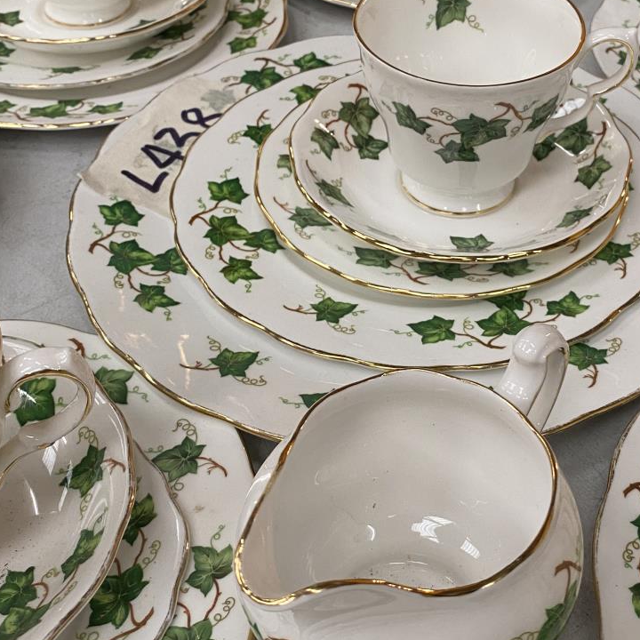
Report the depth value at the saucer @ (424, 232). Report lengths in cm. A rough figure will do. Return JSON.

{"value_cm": 61}

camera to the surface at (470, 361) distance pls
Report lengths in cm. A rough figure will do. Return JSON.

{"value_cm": 57}

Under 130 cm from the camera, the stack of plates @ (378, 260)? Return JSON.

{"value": true}

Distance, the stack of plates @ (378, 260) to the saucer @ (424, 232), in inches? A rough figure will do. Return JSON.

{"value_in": 1}

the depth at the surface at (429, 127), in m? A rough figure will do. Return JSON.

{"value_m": 0.60}

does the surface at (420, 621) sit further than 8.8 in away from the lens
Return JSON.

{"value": true}

